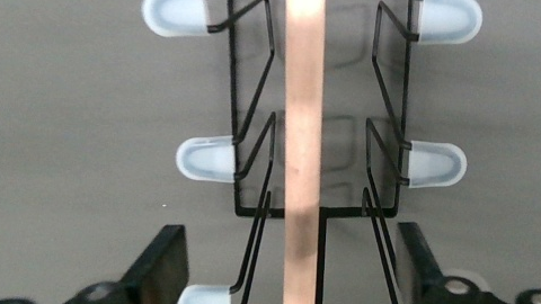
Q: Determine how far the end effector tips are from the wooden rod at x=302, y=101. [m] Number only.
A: 0.06
